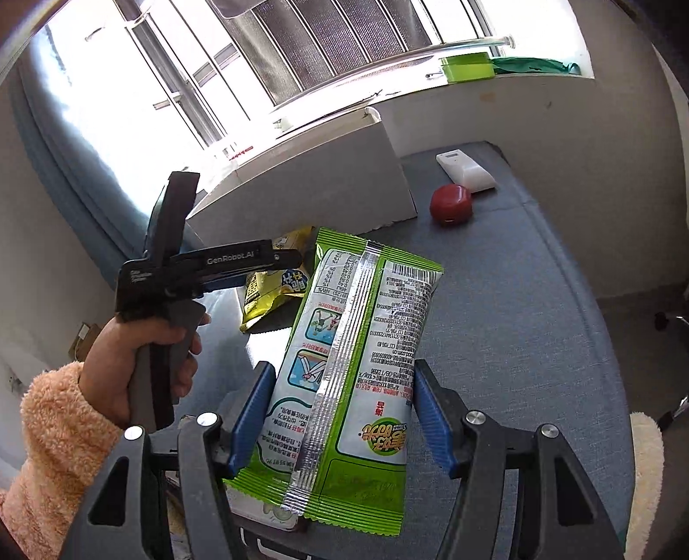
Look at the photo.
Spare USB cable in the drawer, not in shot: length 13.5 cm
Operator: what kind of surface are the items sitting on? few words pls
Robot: Grey-blue fabric-covered surface
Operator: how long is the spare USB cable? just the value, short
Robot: 13.5 cm
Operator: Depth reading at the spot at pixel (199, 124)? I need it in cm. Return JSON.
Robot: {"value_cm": 92}
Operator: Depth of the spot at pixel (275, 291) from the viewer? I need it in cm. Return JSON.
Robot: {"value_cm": 26}
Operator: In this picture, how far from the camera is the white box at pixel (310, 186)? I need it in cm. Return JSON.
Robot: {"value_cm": 28}
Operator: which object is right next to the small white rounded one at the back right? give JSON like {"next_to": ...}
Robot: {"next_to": "red rounded case"}
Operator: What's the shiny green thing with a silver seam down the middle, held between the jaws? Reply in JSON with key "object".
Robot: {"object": "snack packet"}
